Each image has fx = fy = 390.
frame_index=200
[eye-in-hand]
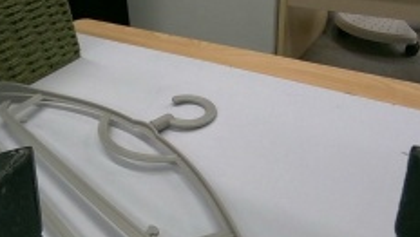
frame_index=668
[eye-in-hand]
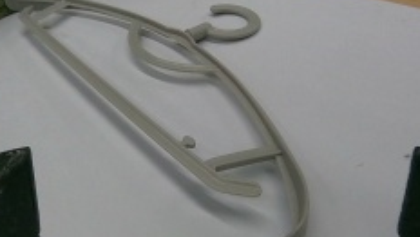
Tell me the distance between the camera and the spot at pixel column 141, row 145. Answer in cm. Roughly 27.7 cm.
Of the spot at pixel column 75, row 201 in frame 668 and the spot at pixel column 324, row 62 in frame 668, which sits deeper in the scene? The spot at pixel column 324, row 62 in frame 668.
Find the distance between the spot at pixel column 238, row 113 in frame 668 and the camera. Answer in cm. Roughly 29.9 cm.
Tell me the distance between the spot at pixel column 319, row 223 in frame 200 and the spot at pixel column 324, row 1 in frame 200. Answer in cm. Roughly 130.5 cm.
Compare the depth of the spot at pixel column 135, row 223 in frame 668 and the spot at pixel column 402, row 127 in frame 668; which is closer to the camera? The spot at pixel column 135, row 223 in frame 668.
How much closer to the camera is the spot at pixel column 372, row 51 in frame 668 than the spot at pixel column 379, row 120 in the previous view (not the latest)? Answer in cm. 6.1 cm.
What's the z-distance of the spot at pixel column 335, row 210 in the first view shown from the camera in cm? Roughly 31.3 cm.
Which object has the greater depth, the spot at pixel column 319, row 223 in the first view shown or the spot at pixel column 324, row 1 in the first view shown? The spot at pixel column 324, row 1 in the first view shown.
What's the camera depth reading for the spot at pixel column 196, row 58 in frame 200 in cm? Roughly 54.8 cm.
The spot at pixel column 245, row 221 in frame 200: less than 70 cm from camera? Yes.
